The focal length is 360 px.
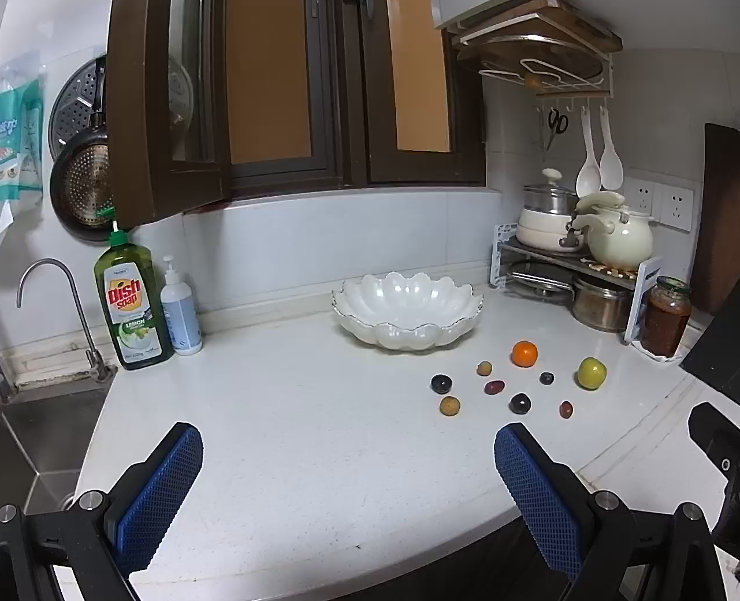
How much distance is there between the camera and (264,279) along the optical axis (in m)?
0.707

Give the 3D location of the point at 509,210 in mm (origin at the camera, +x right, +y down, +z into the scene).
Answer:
(381, -249, 899)

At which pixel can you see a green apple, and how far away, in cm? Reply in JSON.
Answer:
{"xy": [591, 373], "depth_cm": 44.4}

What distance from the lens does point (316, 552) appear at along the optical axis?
25.1 centimetres

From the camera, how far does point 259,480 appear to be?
0.330m

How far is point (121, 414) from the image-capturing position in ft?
1.358

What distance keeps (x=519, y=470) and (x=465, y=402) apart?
385 mm

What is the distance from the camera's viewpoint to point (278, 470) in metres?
0.345

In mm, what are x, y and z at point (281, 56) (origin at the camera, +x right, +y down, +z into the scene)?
(-200, -594, 690)

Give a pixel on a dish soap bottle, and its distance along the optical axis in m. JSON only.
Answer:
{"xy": [130, 308], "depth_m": 0.503}

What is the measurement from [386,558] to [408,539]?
28 millimetres

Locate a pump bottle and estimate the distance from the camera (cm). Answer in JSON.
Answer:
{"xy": [180, 310], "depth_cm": 55.8}

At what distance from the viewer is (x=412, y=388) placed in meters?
0.493

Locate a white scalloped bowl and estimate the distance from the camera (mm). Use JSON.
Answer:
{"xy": [406, 310], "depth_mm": 734}

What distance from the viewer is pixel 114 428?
1.262 feet

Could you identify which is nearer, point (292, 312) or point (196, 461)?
point (196, 461)

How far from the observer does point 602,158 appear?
61.7 centimetres

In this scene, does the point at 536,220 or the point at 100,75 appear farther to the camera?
the point at 536,220

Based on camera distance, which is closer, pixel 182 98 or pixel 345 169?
pixel 182 98

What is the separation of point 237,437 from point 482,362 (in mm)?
364

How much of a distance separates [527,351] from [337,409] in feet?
1.019
